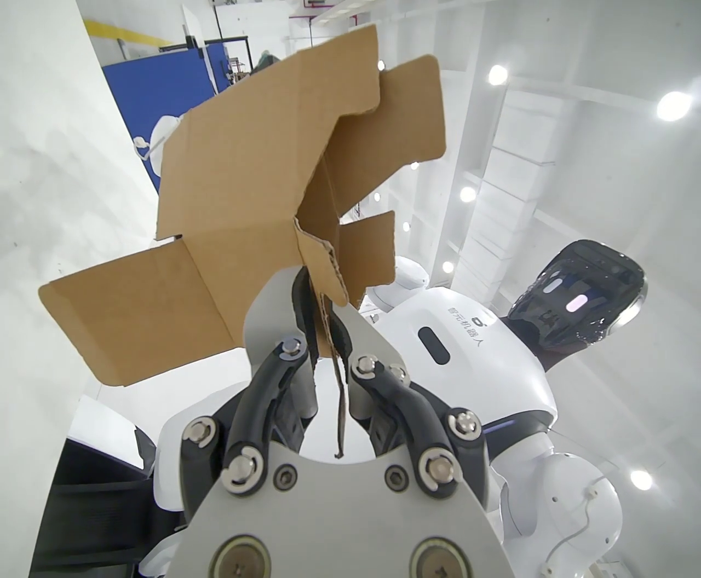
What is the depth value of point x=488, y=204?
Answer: Approx. 4.75 metres
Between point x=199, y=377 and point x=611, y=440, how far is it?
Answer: Approx. 5.11 metres
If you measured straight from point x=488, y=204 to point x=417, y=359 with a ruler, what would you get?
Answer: Approx. 5.38 metres
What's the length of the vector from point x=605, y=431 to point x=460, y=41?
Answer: Approx. 6.36 metres
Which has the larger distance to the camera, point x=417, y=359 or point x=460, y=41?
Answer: Point x=460, y=41
